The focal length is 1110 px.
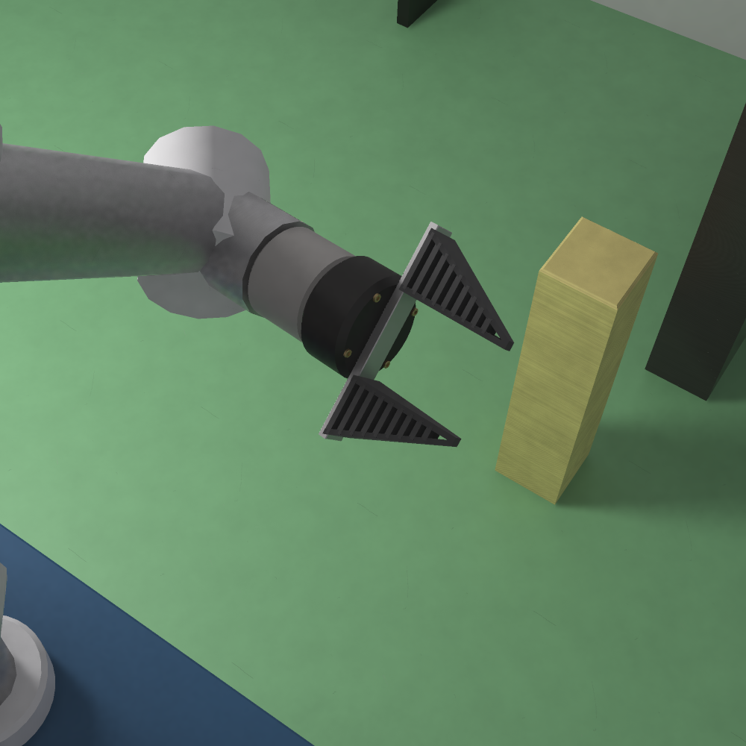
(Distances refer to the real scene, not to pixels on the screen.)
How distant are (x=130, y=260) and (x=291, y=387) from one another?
1387 millimetres

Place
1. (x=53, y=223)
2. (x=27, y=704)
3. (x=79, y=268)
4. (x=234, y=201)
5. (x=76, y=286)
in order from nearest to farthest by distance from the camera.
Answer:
(x=53, y=223)
(x=79, y=268)
(x=234, y=201)
(x=27, y=704)
(x=76, y=286)

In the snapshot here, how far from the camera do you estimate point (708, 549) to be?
5.873ft

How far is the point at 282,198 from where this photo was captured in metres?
2.223

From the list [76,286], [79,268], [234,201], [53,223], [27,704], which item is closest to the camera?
[53,223]

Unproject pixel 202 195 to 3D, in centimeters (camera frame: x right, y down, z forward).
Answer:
(-9.7, -10.1, 63.1)

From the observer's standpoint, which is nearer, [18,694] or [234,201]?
[234,201]

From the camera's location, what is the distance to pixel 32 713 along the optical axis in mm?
820

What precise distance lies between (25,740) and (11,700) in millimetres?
35

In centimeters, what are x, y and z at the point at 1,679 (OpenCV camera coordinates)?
(-26.7, 22.1, 80.2)

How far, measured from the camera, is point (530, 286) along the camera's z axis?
82.89 inches

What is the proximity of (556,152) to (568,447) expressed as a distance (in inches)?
33.73

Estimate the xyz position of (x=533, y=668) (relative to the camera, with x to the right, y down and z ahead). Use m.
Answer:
(0.241, 0.442, 1.667)

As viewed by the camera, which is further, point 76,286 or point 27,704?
point 76,286

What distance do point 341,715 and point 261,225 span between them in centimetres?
113.7

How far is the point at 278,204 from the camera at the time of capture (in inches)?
87.17

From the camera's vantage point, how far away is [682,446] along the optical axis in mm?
1904

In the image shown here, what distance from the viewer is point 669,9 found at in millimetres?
2529

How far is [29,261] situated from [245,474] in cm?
137.9

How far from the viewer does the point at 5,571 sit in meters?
0.783

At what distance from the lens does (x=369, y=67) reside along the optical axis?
2.464 meters

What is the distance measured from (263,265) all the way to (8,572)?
0.437 m

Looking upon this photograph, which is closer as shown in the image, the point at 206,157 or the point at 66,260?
the point at 66,260
